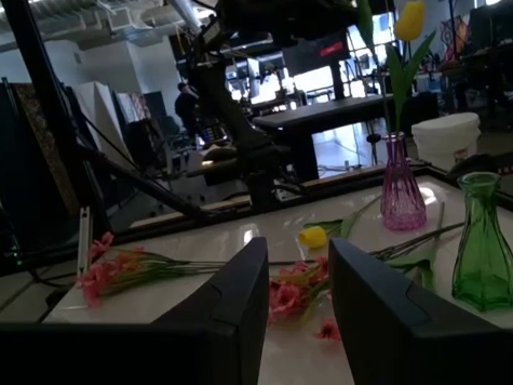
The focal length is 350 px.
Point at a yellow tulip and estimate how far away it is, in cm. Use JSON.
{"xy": [311, 237], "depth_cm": 54.6}
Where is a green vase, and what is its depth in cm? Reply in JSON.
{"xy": [486, 283], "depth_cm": 34.2}
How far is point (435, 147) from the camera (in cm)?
254.7
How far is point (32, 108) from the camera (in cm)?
333.3
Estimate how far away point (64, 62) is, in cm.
471.9
